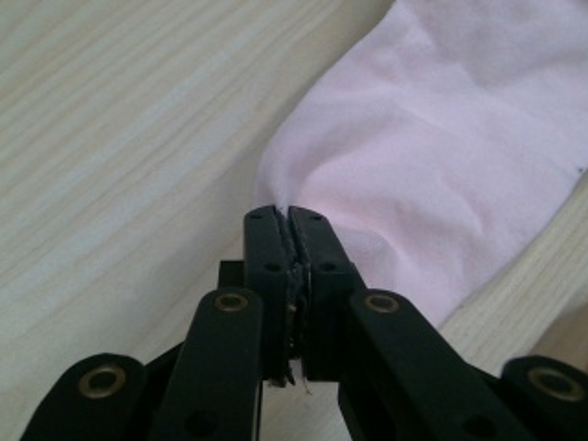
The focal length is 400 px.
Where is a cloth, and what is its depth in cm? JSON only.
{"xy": [438, 142], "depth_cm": 13.4}
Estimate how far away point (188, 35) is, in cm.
15.7
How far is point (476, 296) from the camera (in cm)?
12.6
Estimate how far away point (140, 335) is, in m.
0.13
